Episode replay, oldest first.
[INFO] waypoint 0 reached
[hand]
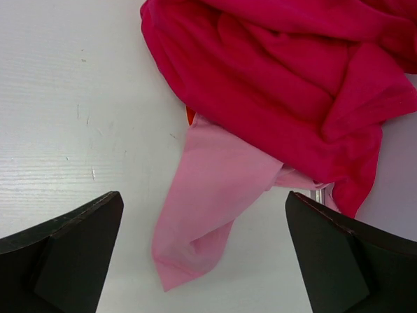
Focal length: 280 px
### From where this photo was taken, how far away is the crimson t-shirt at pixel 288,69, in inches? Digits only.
10.8

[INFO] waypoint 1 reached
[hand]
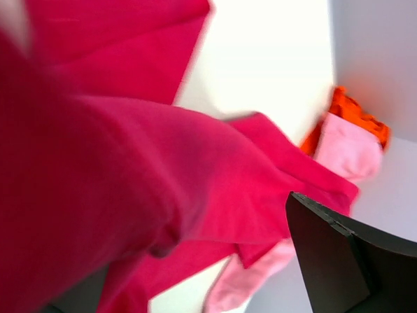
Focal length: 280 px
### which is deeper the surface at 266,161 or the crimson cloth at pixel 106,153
surface at 266,161

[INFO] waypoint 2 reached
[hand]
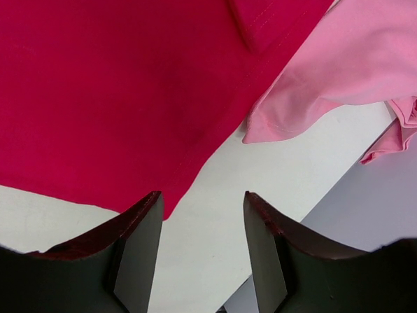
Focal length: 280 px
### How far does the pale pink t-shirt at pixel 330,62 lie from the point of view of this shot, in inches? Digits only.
8.3

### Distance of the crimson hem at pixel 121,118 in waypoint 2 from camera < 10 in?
yes

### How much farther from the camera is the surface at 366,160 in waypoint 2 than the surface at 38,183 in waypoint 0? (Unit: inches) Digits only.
5.0

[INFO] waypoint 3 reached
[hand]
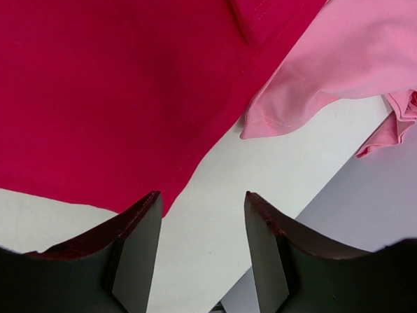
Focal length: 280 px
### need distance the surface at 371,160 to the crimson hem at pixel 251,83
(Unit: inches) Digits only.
10.9

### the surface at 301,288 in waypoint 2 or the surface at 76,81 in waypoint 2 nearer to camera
surface at 301,288 in waypoint 2

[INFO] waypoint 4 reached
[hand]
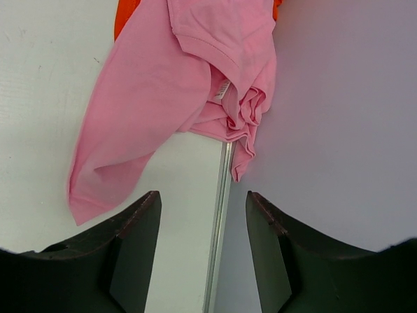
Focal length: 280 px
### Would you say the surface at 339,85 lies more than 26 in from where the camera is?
no

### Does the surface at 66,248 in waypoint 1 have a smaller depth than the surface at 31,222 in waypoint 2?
yes

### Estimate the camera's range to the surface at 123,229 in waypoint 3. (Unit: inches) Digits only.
3.6

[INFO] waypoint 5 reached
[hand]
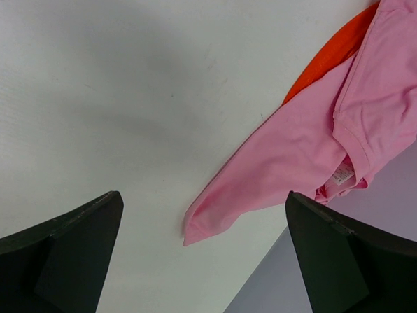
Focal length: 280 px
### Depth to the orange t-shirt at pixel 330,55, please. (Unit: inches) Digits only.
11.9

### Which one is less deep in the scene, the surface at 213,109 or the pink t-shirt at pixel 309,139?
surface at 213,109

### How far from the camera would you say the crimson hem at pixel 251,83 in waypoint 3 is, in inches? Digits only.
8.0

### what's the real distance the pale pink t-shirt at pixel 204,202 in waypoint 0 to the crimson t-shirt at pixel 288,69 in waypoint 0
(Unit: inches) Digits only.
6.1

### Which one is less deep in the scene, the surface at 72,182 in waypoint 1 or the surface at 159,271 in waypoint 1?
surface at 72,182 in waypoint 1

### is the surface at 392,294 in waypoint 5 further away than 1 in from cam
yes

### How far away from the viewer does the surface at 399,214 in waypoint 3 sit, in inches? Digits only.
13.8

